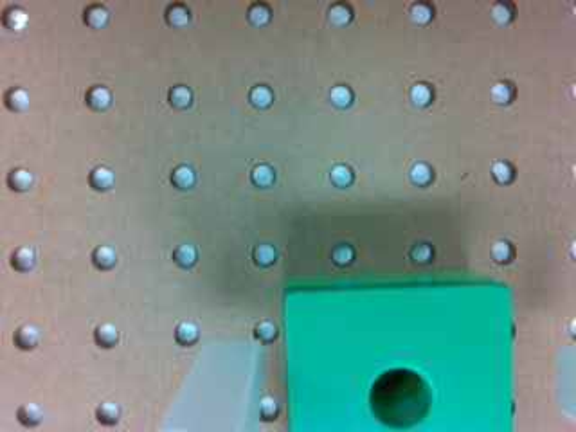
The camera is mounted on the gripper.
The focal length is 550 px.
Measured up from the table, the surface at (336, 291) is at 3.1cm.
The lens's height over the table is 17.5cm.
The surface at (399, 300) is 3.1cm above the table.
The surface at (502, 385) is 3.1cm above the table.
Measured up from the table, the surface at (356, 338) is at 3.1cm.
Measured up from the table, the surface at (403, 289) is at 3.0cm.
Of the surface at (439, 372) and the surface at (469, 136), the surface at (469, 136) is lower.
